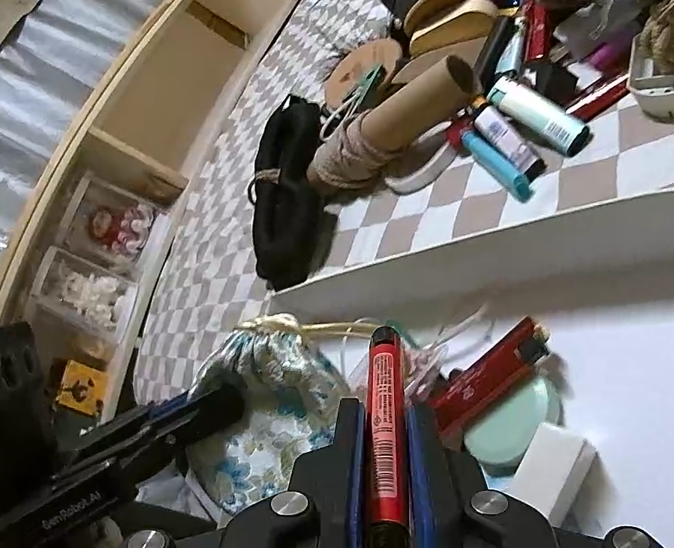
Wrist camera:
Which is at a greater distance from the camera, the red lighter @ x=384, y=418 or the mint round case @ x=512, y=420? The mint round case.
More than 200 centimetres between the camera and pixel x=100, y=264? Return a boolean. False
At what distance from the camera does the white box @ x=557, y=467 appear? Don't use digits. Fifteen centimetres.
